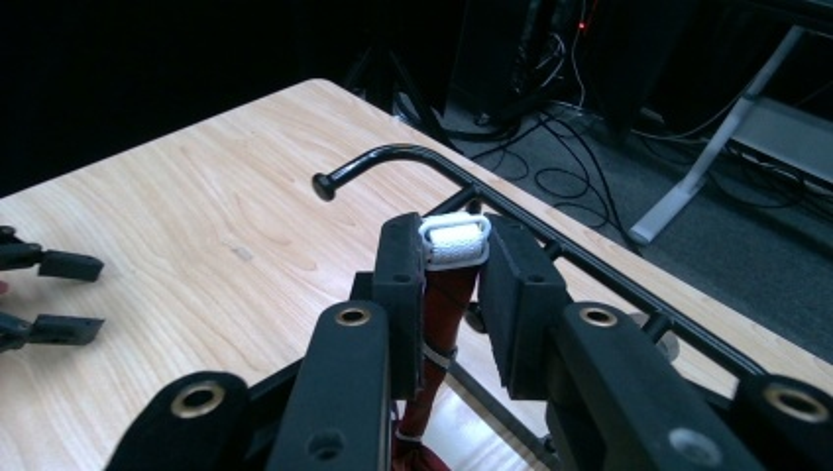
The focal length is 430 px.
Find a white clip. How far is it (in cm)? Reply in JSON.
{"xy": [452, 238], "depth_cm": 10.0}
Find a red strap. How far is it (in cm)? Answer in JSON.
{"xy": [444, 299], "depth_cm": 12.3}
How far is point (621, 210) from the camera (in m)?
1.436
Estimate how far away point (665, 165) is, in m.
1.622
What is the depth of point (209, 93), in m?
1.200
